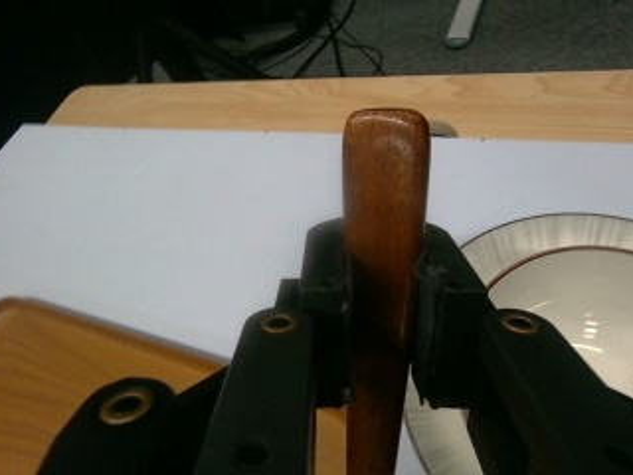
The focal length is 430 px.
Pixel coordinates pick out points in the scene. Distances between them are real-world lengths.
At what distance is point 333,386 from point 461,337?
2.4 cm

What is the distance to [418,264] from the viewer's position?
0.273ft

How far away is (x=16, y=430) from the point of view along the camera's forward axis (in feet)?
1.07

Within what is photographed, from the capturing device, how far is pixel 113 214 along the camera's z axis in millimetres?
429

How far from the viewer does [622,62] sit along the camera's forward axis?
3.704ft

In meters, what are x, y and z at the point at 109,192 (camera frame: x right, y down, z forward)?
(-0.213, -0.046, 0.450)

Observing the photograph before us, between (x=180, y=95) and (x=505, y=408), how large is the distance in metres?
0.56

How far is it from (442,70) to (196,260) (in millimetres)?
1214

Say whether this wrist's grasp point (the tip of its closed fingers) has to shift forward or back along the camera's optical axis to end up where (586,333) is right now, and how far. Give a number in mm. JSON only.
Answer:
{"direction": "forward", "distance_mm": 89}

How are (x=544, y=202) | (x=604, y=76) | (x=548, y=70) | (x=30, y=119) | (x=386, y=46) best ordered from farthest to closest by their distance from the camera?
(x=386, y=46), (x=548, y=70), (x=30, y=119), (x=604, y=76), (x=544, y=202)

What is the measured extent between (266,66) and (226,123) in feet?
4.05

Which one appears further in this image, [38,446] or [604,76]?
[604,76]

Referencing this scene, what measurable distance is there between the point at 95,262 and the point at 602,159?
1.389 feet

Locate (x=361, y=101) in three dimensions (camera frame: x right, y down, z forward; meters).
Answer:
(0.045, -0.137, 0.432)

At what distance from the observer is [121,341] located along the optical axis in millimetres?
337

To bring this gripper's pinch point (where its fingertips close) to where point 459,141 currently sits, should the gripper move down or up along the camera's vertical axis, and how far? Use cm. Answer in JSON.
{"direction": "up", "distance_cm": 8.3}

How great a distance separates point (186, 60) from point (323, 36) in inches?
20.06

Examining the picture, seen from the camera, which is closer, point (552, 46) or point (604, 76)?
point (604, 76)

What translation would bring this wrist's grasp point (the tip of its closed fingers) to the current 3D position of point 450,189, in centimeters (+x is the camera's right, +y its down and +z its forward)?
(8.7, -4.3, 20.5)

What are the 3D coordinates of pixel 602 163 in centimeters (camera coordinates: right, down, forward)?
(19.7, -5.1, 28.8)

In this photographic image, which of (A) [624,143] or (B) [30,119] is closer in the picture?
(A) [624,143]

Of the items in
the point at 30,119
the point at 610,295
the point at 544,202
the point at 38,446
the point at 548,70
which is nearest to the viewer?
the point at 610,295

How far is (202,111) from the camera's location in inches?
20.15

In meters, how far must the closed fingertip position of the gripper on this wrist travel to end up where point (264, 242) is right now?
0.24

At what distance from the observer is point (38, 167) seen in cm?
52.3

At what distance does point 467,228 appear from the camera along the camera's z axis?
29.5 cm

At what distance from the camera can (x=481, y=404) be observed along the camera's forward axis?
0.236 feet
